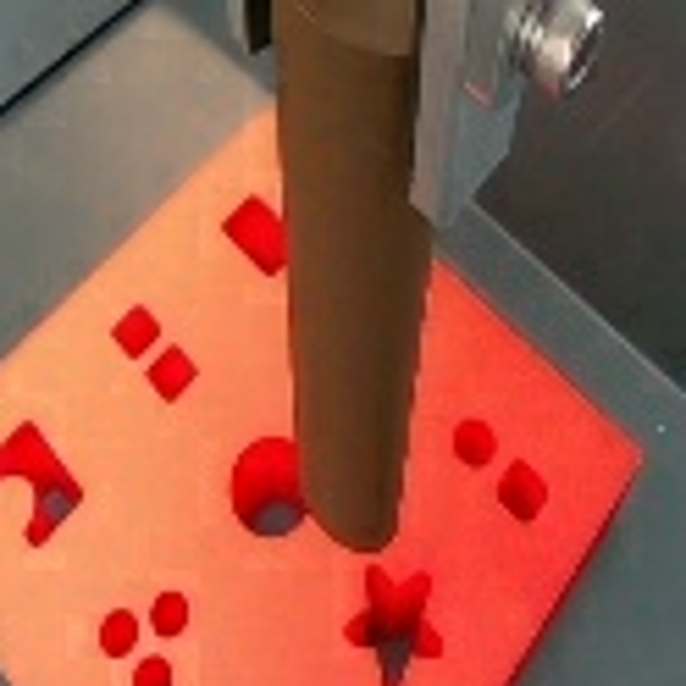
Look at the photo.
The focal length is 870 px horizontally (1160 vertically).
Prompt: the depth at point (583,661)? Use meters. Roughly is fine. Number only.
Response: 0.39

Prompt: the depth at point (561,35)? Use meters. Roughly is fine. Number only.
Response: 0.11

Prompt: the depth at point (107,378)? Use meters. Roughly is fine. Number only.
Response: 0.38

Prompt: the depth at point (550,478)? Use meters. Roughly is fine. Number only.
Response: 0.37

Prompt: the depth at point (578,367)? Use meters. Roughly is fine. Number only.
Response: 0.45

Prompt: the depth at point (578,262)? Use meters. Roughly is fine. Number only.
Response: 0.46

